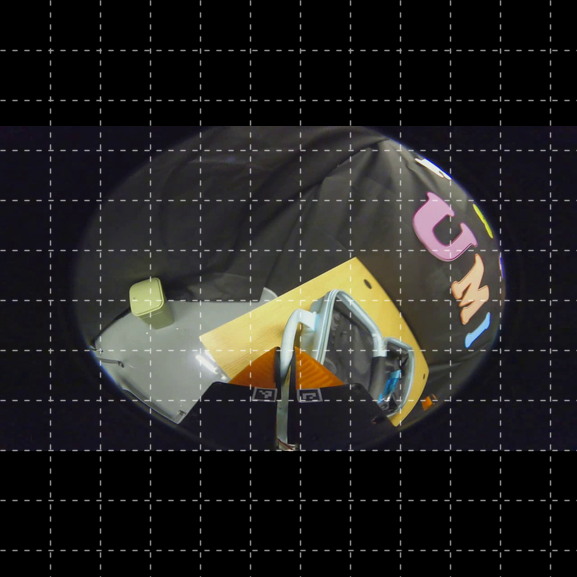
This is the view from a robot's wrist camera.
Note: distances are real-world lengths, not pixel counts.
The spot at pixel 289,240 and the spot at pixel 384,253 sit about 19.8 inches from each other.
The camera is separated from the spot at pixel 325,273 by 17.1 inches.
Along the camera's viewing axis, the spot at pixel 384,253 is 21.2 inches out.
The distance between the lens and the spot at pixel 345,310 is 11.2 inches.
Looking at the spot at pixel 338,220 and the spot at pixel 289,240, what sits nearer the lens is the spot at pixel 338,220.
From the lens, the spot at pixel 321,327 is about 7.4 inches away.
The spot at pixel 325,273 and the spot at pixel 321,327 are 11.1 inches apart.
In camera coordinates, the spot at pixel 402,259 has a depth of 19.1 inches.
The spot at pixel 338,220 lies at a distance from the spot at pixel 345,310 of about 22.2 inches.
